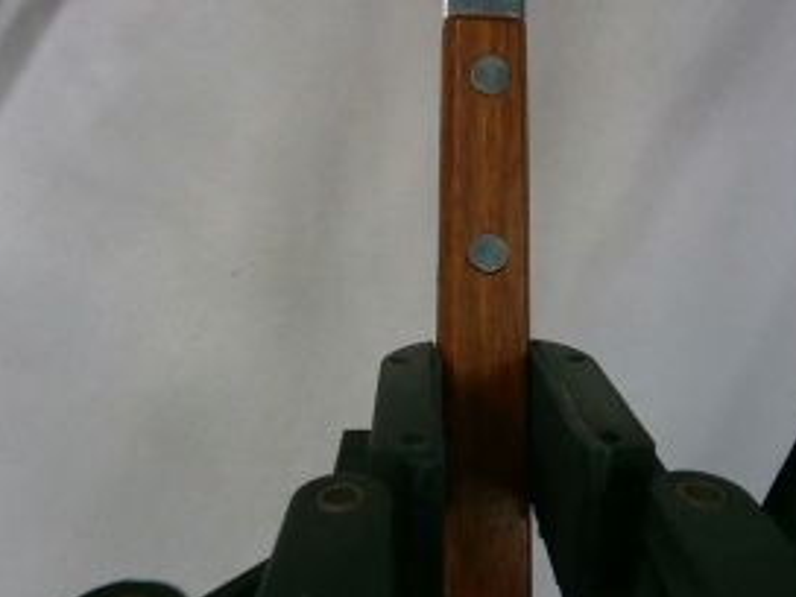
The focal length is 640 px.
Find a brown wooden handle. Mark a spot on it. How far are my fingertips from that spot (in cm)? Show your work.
Where the fingertips would meet: at (483, 393), depth ≈ 11.4 cm
Brown wooden handle: at (484, 220), depth ≈ 8.5 cm
Ahead = object depth − fingertip depth = 8.5 − 11.4 = -2.9 cm
Right of the fingertips ≈ -0.2 cm
Down from the fingertips ≈ -2.5 cm
Straight-line distance = √(ahead² + right² + down²) = √((-2.9)² + (-0.2)² + (-2.5)²) = 3.8 cm
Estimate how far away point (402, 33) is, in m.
0.158
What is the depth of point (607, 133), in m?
0.162
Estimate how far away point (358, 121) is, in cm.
15.7
